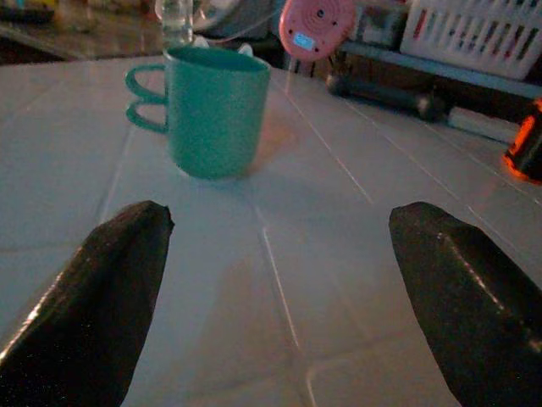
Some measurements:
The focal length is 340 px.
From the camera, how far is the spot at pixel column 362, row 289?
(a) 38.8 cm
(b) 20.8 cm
(b) 20.8 cm
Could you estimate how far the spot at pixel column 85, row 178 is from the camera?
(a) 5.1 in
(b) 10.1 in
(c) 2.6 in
(b) 10.1 in
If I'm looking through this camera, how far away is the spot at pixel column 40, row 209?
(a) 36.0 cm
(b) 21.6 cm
(b) 21.6 cm
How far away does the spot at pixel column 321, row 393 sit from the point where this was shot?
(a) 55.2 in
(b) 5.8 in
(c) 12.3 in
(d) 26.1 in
(b) 5.8 in
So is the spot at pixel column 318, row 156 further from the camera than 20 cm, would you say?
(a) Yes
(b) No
(a) Yes
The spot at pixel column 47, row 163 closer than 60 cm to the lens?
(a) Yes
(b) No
(a) Yes
